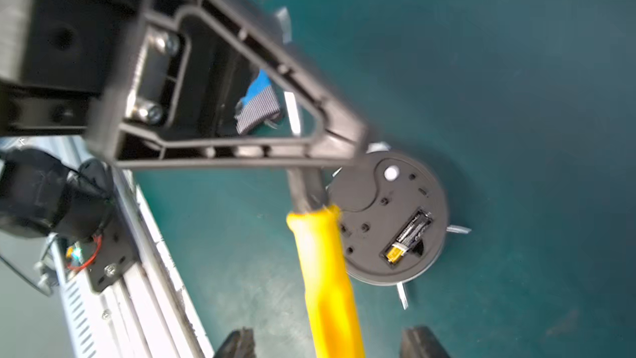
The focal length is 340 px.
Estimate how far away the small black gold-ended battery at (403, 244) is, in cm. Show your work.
Actual span ≈ 5.5 cm
Endpoints: (389, 263), (429, 213)
Span in pixels = √((429 - 389)² + (263 - 213)²) = 64 px
Distance from the camera = focal length · actual span / span in pixels = 340 · 5.5 / 64 = 29.2 cm
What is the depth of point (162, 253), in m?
0.445
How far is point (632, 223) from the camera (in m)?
0.296
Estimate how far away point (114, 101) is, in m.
0.110
